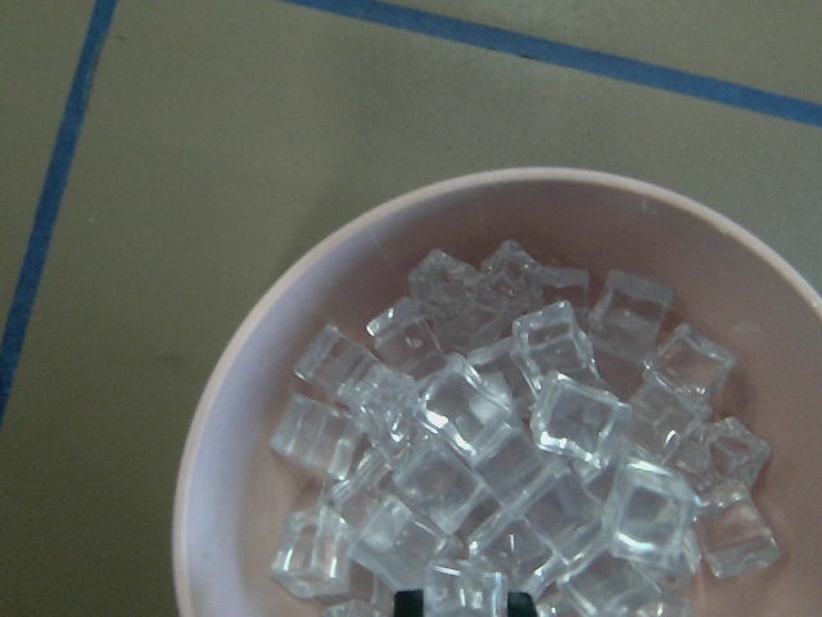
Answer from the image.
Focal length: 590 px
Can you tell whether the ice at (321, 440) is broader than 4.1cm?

no

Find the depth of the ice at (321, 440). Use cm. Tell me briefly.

Seen from the camera, the ice at (321, 440) lies at a depth of 21.5cm.

